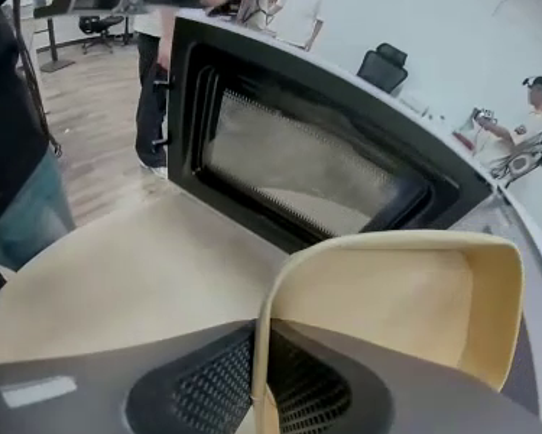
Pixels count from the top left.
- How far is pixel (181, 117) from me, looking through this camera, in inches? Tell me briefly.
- Maybe 9.5 in.
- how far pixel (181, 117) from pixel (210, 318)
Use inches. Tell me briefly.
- Close to 10.3 in.
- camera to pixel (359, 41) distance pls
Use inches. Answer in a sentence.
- I'd estimate 79.7 in.
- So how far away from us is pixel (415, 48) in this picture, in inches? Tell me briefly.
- Somewhere near 68.3 in.
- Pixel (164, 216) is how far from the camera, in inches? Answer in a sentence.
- It's about 13.1 in away.
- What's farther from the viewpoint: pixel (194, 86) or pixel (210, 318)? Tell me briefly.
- Farther: pixel (210, 318)
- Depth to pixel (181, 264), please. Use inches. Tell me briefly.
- Estimated at 11.8 in.
